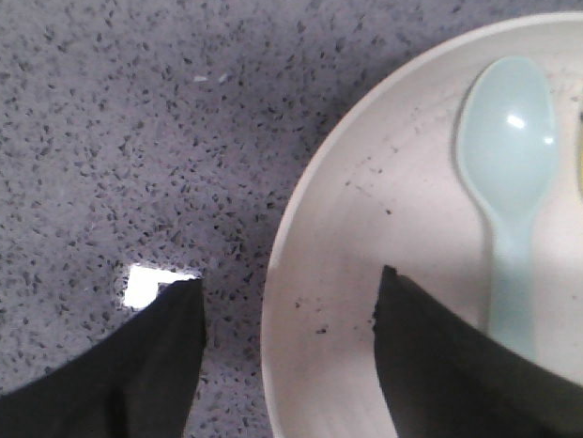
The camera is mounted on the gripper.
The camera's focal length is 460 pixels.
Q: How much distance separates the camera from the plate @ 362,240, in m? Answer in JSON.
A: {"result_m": 0.165}
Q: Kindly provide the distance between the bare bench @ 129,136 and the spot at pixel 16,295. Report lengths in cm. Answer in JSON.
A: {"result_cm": 6.9}
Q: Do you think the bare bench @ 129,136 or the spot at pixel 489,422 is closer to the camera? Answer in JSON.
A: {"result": "spot at pixel 489,422"}
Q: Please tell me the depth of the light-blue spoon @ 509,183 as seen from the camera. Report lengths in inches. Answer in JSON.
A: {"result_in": 6.1}
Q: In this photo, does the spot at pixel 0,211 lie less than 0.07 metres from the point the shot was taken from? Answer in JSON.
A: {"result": false}
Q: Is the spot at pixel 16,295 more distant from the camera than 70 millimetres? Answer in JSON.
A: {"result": true}
